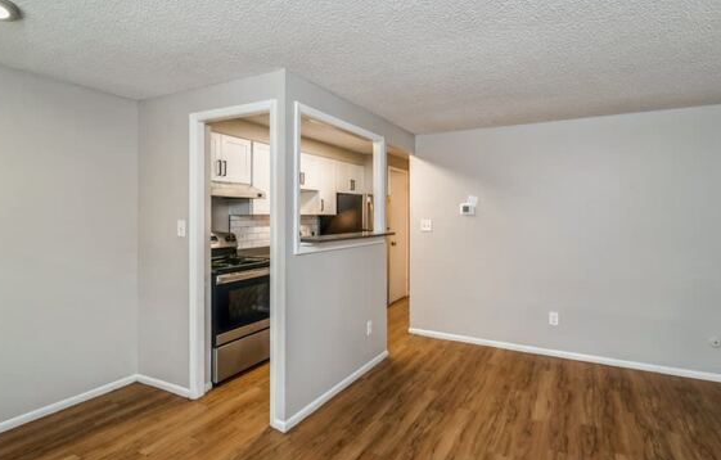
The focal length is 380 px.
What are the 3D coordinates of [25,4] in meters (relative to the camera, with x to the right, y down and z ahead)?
(-1.48, -1.00, 1.74)

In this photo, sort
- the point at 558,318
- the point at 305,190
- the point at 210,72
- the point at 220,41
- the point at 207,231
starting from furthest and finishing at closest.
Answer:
1. the point at 305,190
2. the point at 558,318
3. the point at 207,231
4. the point at 210,72
5. the point at 220,41

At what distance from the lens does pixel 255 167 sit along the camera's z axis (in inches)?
149

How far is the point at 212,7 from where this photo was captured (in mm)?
1708

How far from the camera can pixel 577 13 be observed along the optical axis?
167cm

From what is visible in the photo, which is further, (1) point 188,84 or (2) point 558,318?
(2) point 558,318

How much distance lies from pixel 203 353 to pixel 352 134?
210 cm

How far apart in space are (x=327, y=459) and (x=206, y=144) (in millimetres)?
2301

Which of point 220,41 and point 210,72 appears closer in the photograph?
point 220,41

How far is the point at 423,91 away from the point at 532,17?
3.79ft

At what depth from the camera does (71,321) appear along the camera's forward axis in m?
2.90

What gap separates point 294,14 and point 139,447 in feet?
8.45

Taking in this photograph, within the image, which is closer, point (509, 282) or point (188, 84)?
point (188, 84)

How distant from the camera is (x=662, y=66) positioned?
7.36 ft

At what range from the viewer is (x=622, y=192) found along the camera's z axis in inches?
133

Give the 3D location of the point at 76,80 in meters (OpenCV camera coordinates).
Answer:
(-1.98, -1.05, 2.74)

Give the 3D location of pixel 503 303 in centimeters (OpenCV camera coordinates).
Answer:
(150, 77, 394)

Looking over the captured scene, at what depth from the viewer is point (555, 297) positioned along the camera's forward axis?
12.1ft

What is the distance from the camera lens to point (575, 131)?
354 cm

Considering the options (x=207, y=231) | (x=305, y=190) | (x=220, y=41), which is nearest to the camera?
(x=220, y=41)

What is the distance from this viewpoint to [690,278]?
315 cm

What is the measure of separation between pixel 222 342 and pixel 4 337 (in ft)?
4.33

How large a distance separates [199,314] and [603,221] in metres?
3.58
